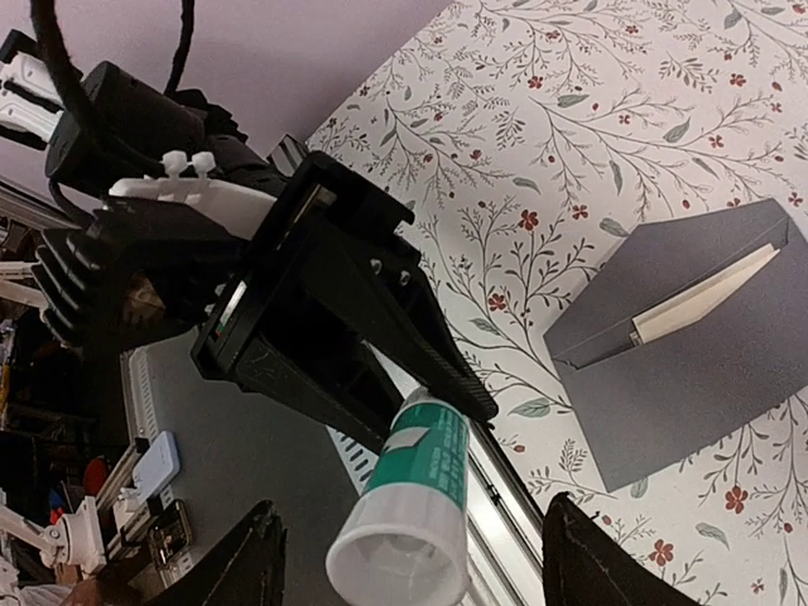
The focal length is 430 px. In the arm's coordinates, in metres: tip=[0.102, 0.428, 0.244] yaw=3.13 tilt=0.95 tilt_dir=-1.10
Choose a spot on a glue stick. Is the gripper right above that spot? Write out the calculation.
Glue stick: at (399, 552)
Spot straight below the gripper: (586, 468)
Error right in the picture ≈ 0.016 m (measured parallel to the ground, though from here the point appears left of the landing spot)
Error up in the picture ≈ -0.002 m
Picture right, in the arm's axes = (cos(yaw), sin(yaw)) = (cos(3.13), sin(3.13)) = (-1.000, 0.012)
Picture up, in the arm's axes = (-sin(yaw), cos(yaw)) = (-0.012, -1.000)
Move = error right × picture right + error up × picture up = 0.016 × (-1.000, 0.012) + (-0.002) × (-0.012, -1.000) = (-0.016, 0.002) m
Goal = tip + move = (0.102, 0.428) + (-0.016, 0.002) = (0.086, 0.430) m
Distance to move = √((-0.016)² + 0.002²) = 0.016 m
Lined up (within 0.02 m)? 0.016 < 0.02, so yes
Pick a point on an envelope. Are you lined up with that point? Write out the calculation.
Envelope: at (652, 403)
Spot straight below the gripper: (586, 468)
Error right in the picture ≈ 0.053 m
Error up in the picture ≈ 0.039 m
Picture right, in the arm's axes = (cos(yaw), sin(yaw)) = (cos(3.13), sin(3.13)) = (-1.000, 0.012)
Picture up, in the arm's axes = (-sin(yaw), cos(yaw)) = (-0.012, -1.000)
Move = error right × picture right + error up × picture up = 0.053 × (-1.000, 0.012) + 0.039 × (-0.012, -1.000) = (-0.053, -0.038) m
Goal = tip + move = (0.102, 0.428) + (-0.053, -0.038) = (0.049, 0.390) m
Distance to move = √((-0.053)² + (-0.038)²) = 0.065 m
Lined up (within 0.02 m)? 0.065 ≥ 0.02, so no
